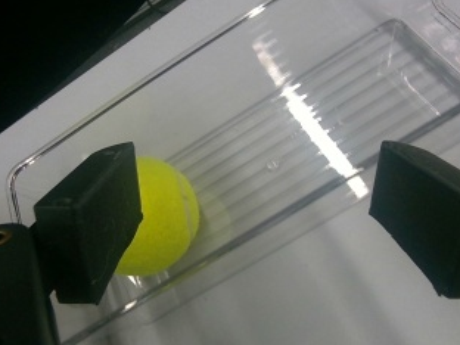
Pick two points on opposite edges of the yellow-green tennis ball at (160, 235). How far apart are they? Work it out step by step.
Real span ≈ 6.0 cm
Edge pixels: (153, 275), (173, 168)
Span in pixels = √((173 − 153)² + (275 − 168)²) = 109 px
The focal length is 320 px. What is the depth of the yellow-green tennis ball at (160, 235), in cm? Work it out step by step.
Depth = focal length × real span / span in pixels = 320 × 6.0 / 109 = 17.6 cm
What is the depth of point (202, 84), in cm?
24.8
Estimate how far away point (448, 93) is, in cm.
19.3
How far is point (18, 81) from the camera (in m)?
1.064
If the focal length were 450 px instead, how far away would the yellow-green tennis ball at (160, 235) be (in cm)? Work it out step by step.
Depth = focal length × real span / span in pixels = 450 × 6.0 / 109 = 24.8 cm
